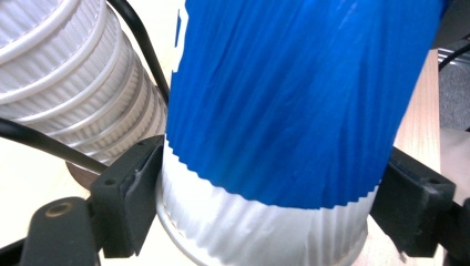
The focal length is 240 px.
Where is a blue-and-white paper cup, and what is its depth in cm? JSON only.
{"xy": [296, 74], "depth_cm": 4.1}
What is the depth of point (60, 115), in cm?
10.1
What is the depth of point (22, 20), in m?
0.070
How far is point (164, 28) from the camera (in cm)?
28.1
